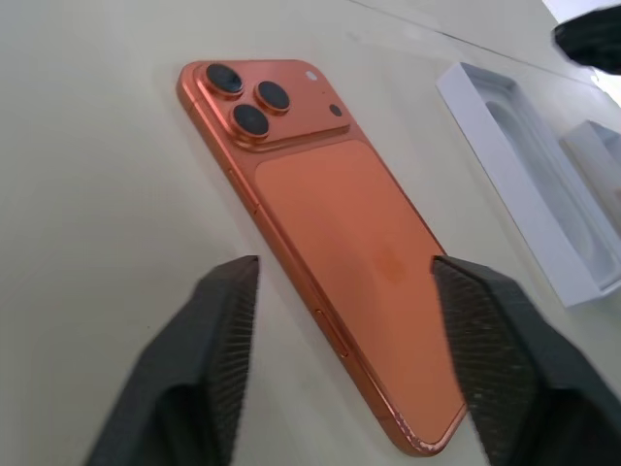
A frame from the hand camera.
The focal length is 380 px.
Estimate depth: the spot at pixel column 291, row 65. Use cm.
Around 17.6 centimetres.

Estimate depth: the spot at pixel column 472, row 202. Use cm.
Around 23.2 centimetres.

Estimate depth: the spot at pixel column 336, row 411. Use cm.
Around 12.1 centimetres.

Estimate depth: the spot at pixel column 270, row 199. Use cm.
Around 13.1 centimetres.

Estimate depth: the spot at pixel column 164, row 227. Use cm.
Around 12.0 centimetres.

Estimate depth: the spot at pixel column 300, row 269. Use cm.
Around 12.6 centimetres.

